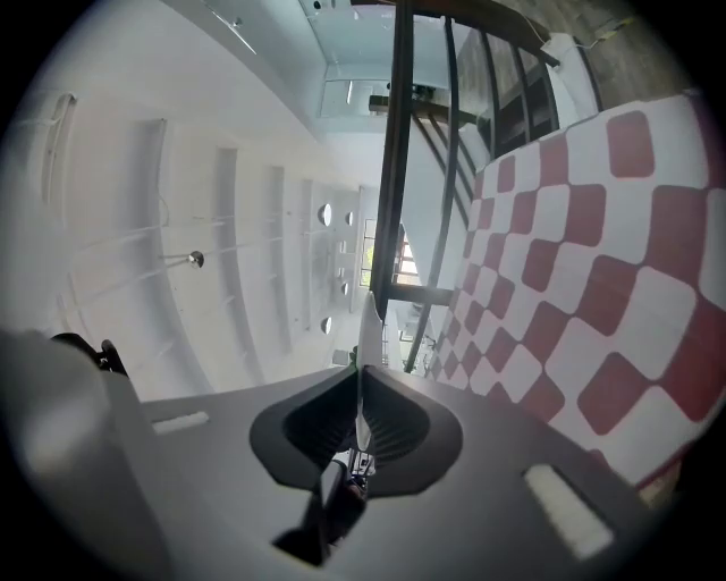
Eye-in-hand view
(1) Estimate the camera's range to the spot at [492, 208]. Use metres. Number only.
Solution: 0.378
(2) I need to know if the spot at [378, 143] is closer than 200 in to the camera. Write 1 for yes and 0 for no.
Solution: 1
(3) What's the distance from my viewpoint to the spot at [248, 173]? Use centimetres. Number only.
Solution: 296.2
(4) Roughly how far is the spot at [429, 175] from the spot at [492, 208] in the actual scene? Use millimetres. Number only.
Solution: 1895
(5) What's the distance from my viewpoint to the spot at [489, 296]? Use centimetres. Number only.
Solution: 38.5
